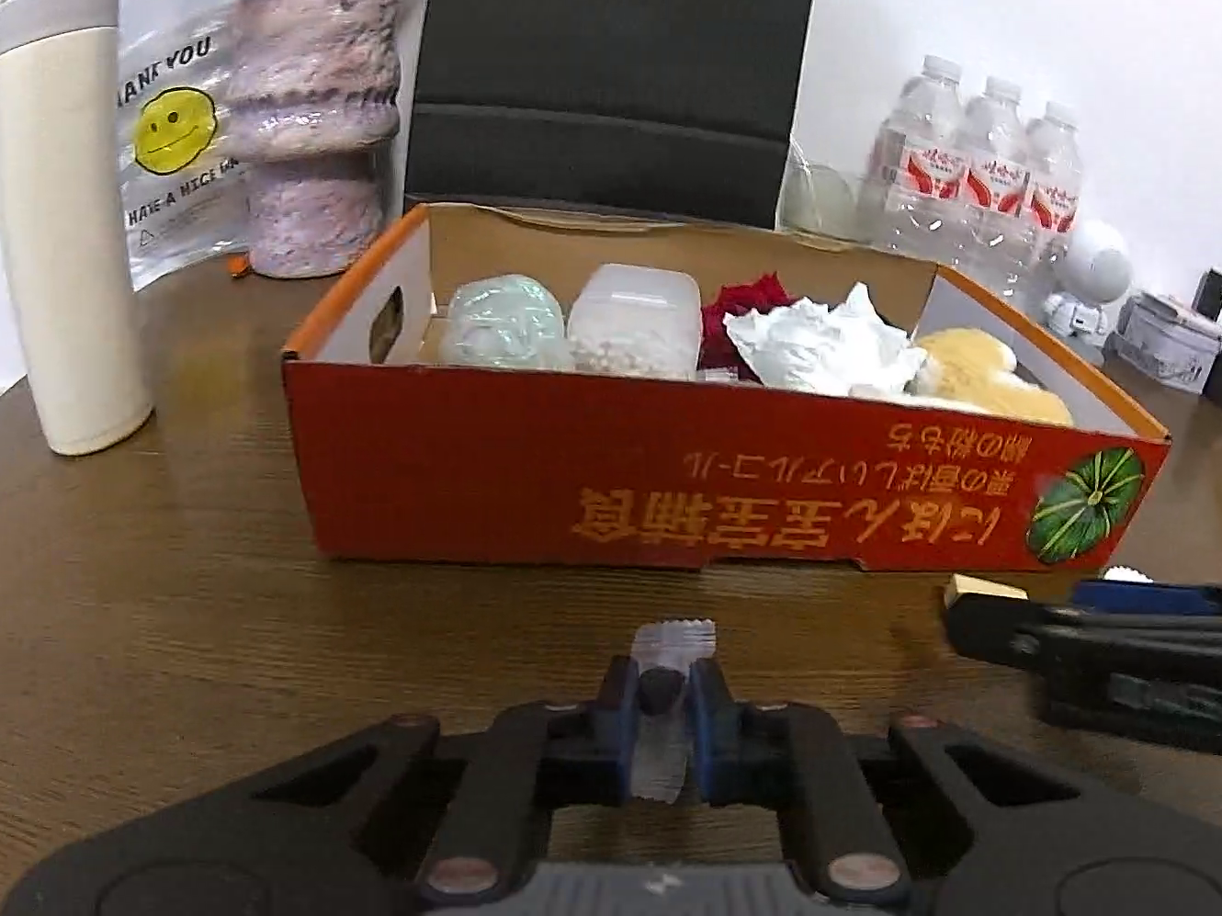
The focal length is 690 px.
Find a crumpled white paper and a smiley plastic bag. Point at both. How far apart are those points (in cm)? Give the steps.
Crumpled white paper: pixel (817, 342), depth ≈ 27.7 cm
Smiley plastic bag: pixel (171, 135), depth ≈ 36.9 cm
Difference in the image plane ≈ 49.7 cm
Depth difference = 36.9 - 27.7 = 9.2 cm
Straight-line distance = sqrt(difference in the image plane^2 + depth difference^2) = sqrt(49.7^2 + 9.2^2) = 50.5 cm
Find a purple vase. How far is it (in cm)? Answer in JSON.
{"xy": [322, 118], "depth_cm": 35.8}
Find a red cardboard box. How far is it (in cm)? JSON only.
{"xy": [671, 496], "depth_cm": 20.4}
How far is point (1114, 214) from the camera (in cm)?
53.9
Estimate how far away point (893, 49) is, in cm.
45.4
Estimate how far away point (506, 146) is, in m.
0.396
